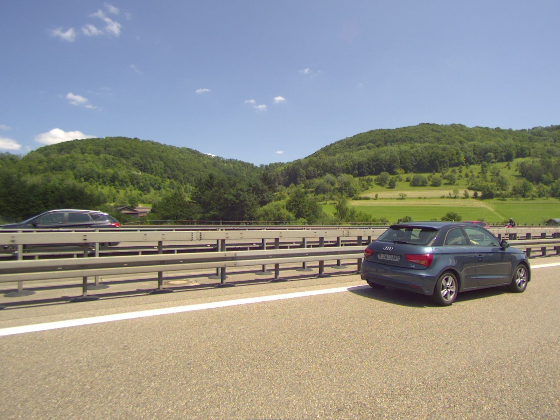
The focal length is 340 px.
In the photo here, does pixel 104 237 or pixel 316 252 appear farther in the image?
pixel 316 252

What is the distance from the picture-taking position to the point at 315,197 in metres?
76.1

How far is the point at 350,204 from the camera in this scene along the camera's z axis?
70.9m

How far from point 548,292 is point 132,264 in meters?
8.12

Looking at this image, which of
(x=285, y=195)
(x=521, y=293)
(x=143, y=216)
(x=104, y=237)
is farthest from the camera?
(x=285, y=195)

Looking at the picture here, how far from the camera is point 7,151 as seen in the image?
14.2 metres

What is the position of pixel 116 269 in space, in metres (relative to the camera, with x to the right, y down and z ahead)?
(-2.83, 1.00, 5.89)

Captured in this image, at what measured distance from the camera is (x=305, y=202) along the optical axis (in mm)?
73325

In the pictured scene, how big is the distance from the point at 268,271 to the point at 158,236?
3.58 m

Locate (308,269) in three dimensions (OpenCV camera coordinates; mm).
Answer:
(772, 1568, 9453)

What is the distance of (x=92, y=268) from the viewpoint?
5.71 m

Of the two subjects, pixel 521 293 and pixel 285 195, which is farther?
pixel 285 195

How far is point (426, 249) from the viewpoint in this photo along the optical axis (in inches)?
233

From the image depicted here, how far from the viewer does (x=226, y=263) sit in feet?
23.0

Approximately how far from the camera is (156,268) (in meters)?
6.32

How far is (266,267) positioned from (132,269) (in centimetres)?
438

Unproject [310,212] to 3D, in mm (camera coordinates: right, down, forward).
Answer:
(6420, 632, 72544)

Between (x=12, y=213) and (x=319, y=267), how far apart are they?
14.4 m

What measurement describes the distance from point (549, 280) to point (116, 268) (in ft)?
31.7

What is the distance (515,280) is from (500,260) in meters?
0.56

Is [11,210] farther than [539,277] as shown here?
Yes

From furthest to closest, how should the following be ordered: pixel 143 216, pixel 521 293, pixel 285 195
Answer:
pixel 285 195 > pixel 143 216 > pixel 521 293

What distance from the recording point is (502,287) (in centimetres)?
708
